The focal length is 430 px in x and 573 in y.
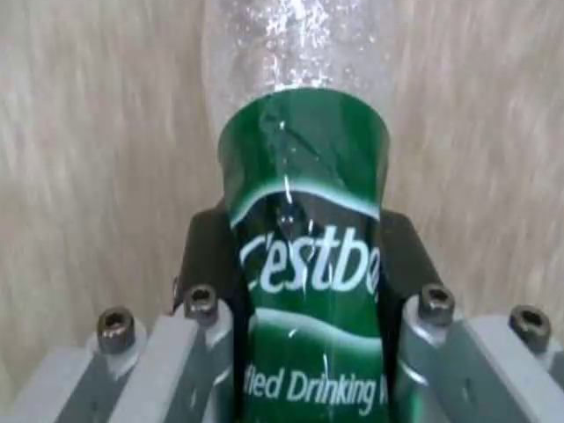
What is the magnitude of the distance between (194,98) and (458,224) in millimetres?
125

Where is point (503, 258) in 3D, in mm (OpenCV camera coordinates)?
(91, 15, 182)

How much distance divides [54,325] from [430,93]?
0.182 metres

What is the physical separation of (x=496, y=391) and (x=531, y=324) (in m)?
0.023

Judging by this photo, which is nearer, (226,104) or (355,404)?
(355,404)

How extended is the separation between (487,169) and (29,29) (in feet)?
0.744

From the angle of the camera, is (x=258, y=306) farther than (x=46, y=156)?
No

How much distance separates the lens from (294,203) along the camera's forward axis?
0.095 metres

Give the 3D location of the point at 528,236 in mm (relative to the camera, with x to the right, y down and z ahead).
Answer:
(102, 8, 184)

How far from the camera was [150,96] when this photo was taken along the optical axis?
0.655 ft

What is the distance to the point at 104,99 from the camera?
199 millimetres

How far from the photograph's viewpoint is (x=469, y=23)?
0.696ft

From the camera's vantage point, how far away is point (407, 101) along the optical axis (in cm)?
20.0

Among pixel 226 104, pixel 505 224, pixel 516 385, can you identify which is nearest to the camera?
pixel 516 385

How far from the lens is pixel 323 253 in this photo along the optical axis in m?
0.094

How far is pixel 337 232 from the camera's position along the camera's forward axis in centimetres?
9.5

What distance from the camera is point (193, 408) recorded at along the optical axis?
0.074 metres
